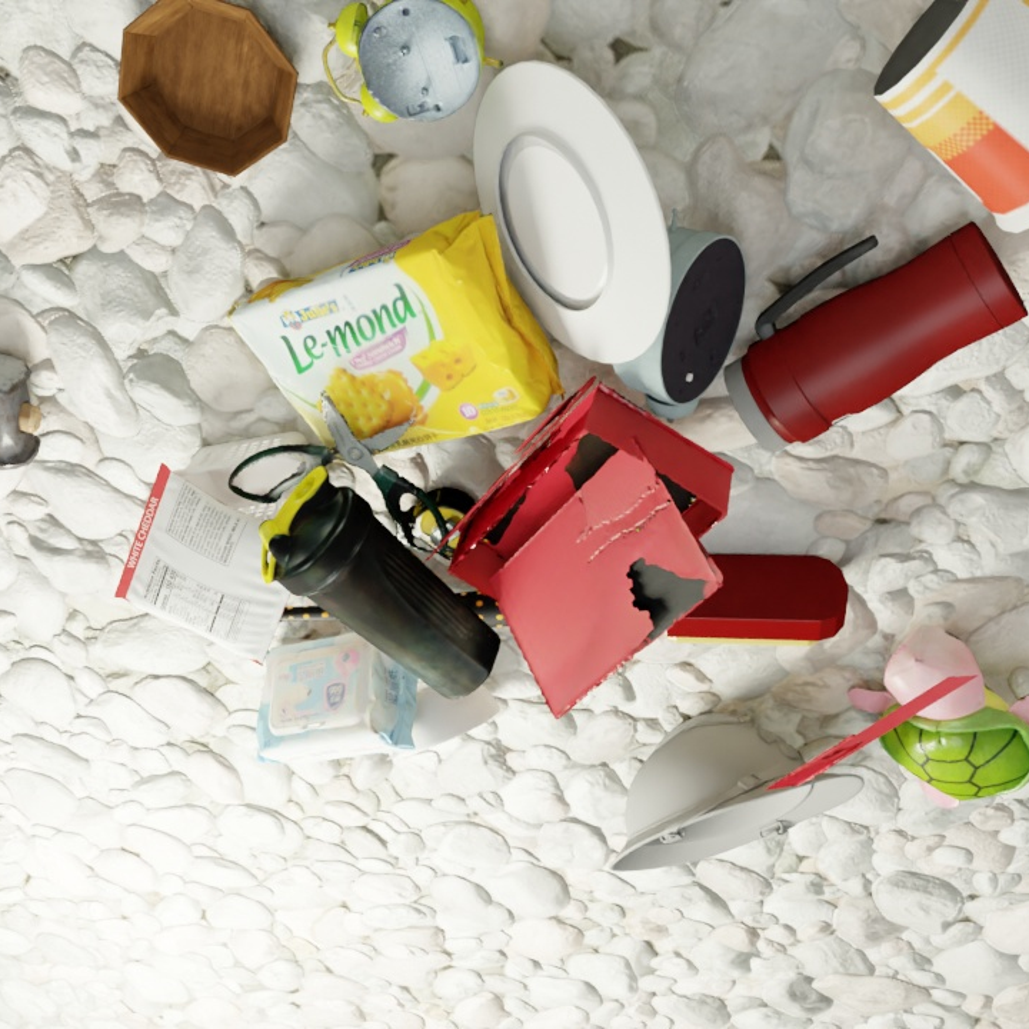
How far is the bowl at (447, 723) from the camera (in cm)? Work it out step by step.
Edges: (415, 711), (499, 711)
Physical size across the view ≈ 8.1 cm
Size in pixels = 499 - 415 = 84 px
Focal length ≈ 1310 px
Depth = focal length · physical size / size in pixels = 1310 · 8.1 / 84 = 126.3 cm
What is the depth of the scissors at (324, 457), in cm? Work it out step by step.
Edges: (240, 462), (456, 522)
Physical size across the view ≈ 18.2 cm
Size in pixels = √((456 - 240)² + (522 - 462)²) = 224 px
Depth = focal length · physical size / size in pixels = 1310 · 18.2 / 224 = 106.4 cm
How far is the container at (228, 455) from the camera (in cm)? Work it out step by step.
Edges: (173, 468), (294, 467)
Physical size across the view ≈ 10.5 cm
Size in pixels = √((294 - 173)² + (468 - 467)²) = 121 px
Depth = focal length · physical size / size in pixels = 1310 · 10.5 / 121 = 113.7 cm
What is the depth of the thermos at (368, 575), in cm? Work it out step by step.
Edges: (282, 517), (495, 661)
Physical size across the view ≈ 20.9 cm
Size in pixels = √((495 - 282)² + (661 - 517)²) = 257 px
Depth = focal length · physical size / size in pixels = 1310 · 20.9 / 257 = 106.5 cm
